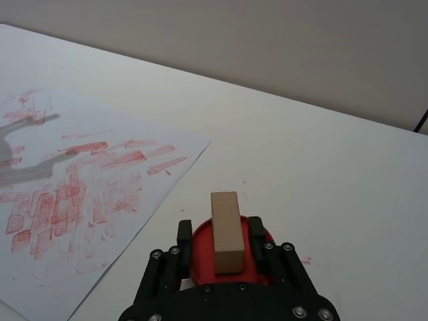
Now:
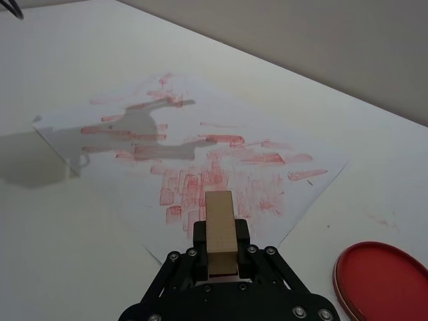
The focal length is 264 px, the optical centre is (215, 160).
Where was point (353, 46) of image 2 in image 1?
[209, 32]
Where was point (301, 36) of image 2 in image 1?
[165, 29]
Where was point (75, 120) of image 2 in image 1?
out of view
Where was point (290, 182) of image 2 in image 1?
[149, 176]
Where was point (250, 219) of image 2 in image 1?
[105, 223]
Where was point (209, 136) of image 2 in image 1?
[70, 148]
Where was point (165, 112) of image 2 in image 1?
[23, 133]
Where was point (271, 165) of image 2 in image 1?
[132, 164]
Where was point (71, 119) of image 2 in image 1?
out of view
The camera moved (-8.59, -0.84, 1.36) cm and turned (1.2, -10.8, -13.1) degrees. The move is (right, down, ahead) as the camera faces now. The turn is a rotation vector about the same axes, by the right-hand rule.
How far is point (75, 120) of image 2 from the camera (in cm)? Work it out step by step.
Same point in image 1: out of view, so can't triangulate
Depth ≈ 29.5 cm
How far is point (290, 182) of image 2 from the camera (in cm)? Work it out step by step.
Same point in image 1: (149, 176)
Lens distortion: small
With the camera's turn undone = (149, 176) rotated by (-1.2, 10.8, 13.1) degrees = (197, 172)
Parallax in x = 197 - 290 = -93 px
Pixels from centre = 197 - 215 = -18 px
Depth = (focal length × move right - pixels from centre × move ahead) / parallax = (264 × (-8.59) - (-18) × 1.36) / (-93) = (-2267.76 - (-24.48)) / (-93) = -2243.28 / (-93) = 24.1 cm
